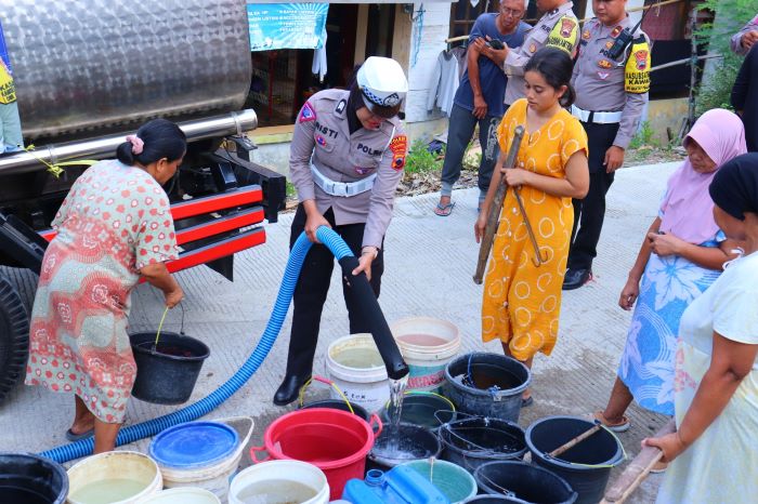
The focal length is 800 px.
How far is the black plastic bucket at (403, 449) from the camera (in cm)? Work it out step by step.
Edges: (367, 461), (439, 441)
Physical size ≈ 33.0 cm
Size in the image = √((439 − 367)² + (461 − 441)²) = 75 px
Distance = focal length × physical size / size in the image = 800 × 33.0 / 75 = 352.0 cm
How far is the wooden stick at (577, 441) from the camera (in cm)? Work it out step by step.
Edges: (549, 456), (601, 425)
Physical size ≈ 26.8 cm
Size in the image = √((601 − 549)² + (456 − 425)²) = 61 px
Distance = focal length × physical size / size in the image = 800 × 26.8 / 61 = 351.5 cm
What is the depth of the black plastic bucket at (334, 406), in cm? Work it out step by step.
Edges: (299, 406), (369, 419)
Physical size ≈ 32.4 cm
Size in the image = √((369 − 299)² + (419 − 406)²) = 71 px
Distance = focal length × physical size / size in the image = 800 × 32.4 / 71 = 365.1 cm
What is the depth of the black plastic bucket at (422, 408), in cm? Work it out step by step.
Edges: (386, 403), (454, 417)
Physical size ≈ 33.9 cm
Size in the image = √((454 − 386)² + (417 − 403)²) = 69 px
Distance = focal length × physical size / size in the image = 800 × 33.9 / 69 = 393.0 cm
